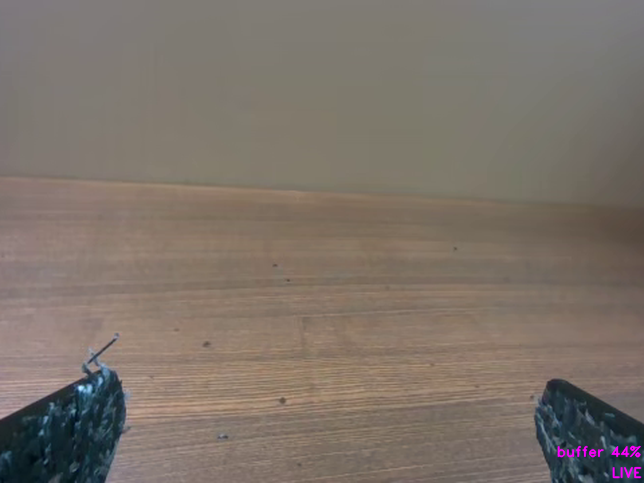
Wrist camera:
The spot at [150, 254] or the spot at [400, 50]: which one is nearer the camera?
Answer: the spot at [150, 254]
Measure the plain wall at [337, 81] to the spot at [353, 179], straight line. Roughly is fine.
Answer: 0.14 m
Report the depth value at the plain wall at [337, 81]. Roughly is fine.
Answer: 0.57 m
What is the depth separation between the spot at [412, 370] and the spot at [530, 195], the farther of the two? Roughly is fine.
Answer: 0.36 m
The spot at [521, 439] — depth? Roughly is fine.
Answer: 0.30 m
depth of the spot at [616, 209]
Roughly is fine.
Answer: 0.74 m
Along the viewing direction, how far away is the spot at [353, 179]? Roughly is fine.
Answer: 0.65 m
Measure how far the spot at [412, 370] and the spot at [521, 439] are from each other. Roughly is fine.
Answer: 0.09 m
